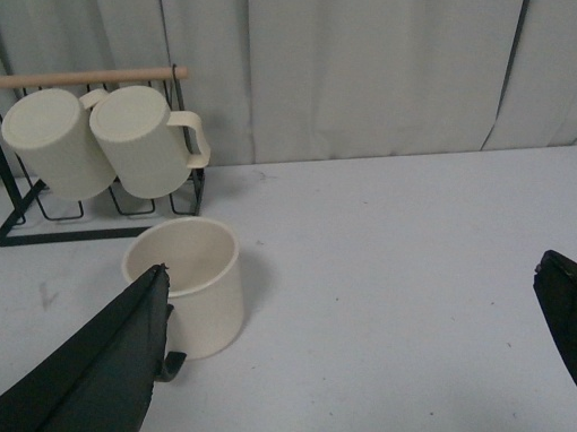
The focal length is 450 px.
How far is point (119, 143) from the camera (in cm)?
42.1
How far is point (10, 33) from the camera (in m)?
0.53
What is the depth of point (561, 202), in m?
0.57
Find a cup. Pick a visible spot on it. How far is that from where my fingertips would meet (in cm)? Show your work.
Where the fingertips would meet: at (332, 267), depth ≈ 10.0 cm
Cup: at (197, 248), depth ≈ 42.5 cm
Ahead = object depth - fingertip depth = 42.5 - 10.0 = 32.5 cm
Right of the fingertips ≈ -10.2 cm
Down from the fingertips ≈ 5.5 cm
Straight-line distance = √(ahead² + right² + down²) = √(32.5² + (-10.2)² + 5.5²) = 34.5 cm
